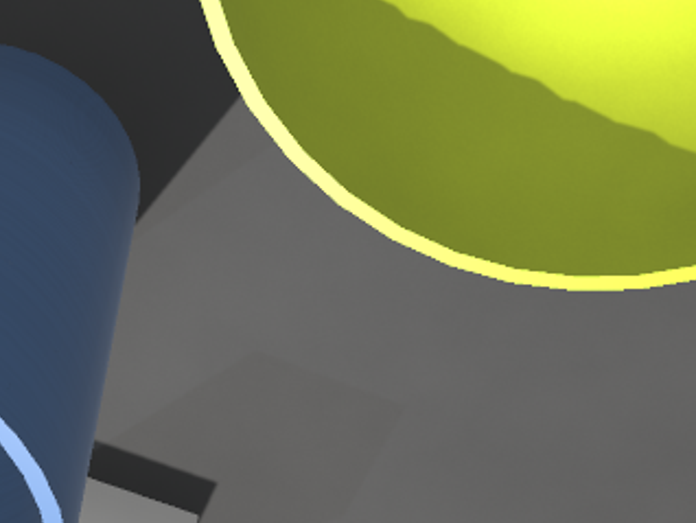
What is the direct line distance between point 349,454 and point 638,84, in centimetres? 12.6 cm
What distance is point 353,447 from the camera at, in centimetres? 34.4 cm
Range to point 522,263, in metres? 0.250 m
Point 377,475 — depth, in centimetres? 34.8 cm
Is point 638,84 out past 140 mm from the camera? yes
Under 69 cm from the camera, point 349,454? yes
